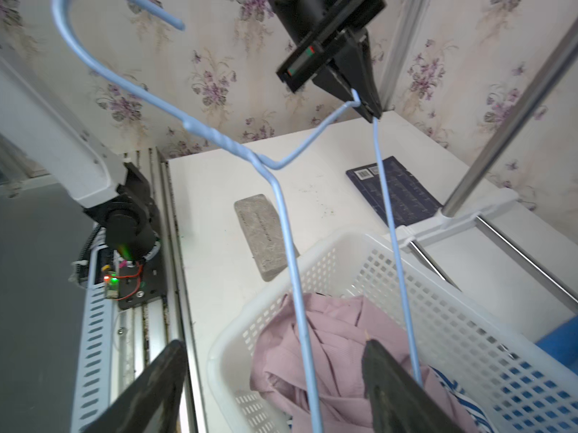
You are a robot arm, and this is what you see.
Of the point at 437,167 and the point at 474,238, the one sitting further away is the point at 437,167.
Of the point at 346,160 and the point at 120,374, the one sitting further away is the point at 346,160.
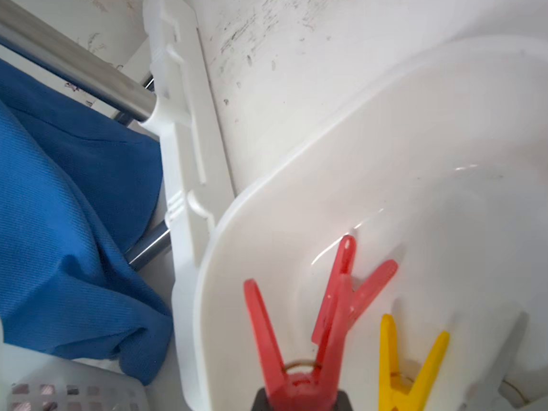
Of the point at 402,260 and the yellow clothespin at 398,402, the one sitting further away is the point at 402,260.
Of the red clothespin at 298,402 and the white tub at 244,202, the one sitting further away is the white tub.
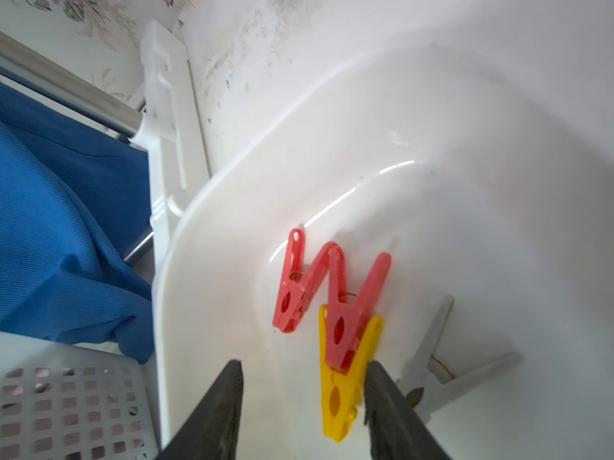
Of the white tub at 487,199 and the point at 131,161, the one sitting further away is the point at 131,161.
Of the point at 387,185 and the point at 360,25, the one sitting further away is the point at 360,25.
